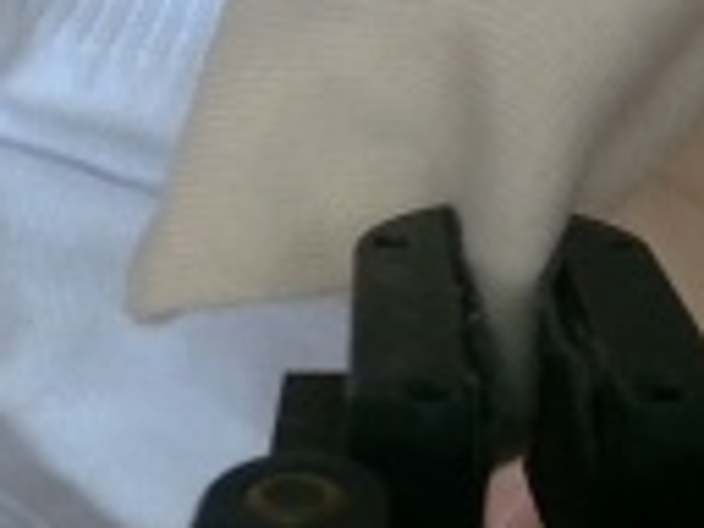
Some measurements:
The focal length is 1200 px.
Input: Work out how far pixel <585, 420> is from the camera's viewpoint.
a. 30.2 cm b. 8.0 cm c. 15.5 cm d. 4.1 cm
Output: b
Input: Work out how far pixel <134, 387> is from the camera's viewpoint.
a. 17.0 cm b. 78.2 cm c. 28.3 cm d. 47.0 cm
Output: a
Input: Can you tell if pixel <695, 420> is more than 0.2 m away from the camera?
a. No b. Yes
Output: a
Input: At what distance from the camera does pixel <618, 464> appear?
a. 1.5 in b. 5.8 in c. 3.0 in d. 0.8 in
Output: c
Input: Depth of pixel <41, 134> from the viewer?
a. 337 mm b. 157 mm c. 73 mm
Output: b
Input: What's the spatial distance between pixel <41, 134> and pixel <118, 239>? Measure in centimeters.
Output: 1.7 cm
